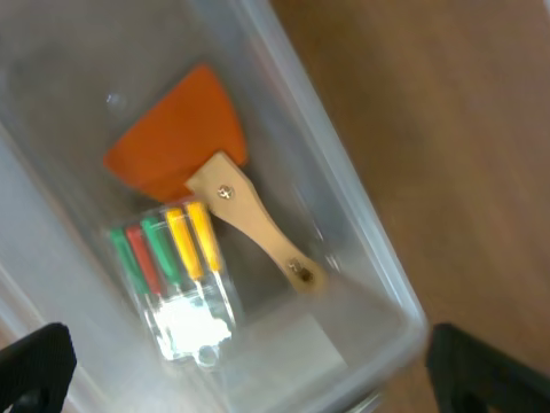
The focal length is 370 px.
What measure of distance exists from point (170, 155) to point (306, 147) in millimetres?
102

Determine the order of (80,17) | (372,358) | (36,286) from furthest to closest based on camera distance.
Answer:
(36,286) > (80,17) > (372,358)

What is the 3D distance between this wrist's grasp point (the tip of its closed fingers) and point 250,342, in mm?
207

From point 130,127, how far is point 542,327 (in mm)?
396

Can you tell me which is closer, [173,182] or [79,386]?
[173,182]

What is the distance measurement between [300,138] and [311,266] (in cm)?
9.8

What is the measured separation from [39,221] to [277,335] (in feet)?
0.630

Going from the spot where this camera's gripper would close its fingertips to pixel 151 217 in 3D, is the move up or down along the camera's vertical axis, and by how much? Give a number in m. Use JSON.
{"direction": "up", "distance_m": 0.027}

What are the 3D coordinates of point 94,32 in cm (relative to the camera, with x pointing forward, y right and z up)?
(24.3, -12.3, 11.8)

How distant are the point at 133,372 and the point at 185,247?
0.116 metres

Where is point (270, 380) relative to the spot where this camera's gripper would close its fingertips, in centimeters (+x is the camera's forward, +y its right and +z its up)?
(14.9, 0.5, -7.9)

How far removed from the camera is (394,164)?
0.992 ft

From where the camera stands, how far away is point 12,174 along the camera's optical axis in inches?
9.66

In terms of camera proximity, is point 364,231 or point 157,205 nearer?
point 157,205

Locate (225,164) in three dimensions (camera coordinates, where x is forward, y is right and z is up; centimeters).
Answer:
(25.3, -3.4, 2.9)

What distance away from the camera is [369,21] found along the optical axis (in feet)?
0.921

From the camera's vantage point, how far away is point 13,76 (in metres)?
0.236

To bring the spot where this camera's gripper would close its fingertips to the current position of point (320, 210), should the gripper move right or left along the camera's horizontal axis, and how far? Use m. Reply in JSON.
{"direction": "right", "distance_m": 0.042}

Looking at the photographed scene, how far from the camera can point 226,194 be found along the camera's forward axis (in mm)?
254

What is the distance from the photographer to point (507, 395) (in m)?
0.070

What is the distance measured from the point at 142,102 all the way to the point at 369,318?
8.31 inches

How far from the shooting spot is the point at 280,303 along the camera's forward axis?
0.299 meters

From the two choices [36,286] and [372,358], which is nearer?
[372,358]

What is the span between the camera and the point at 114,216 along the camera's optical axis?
26.4 cm

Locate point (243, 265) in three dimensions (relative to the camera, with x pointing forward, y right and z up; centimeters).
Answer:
(28.8, -2.5, -4.6)

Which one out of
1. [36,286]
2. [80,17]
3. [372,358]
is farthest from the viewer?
[36,286]

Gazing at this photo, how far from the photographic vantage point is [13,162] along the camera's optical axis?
24.4 centimetres
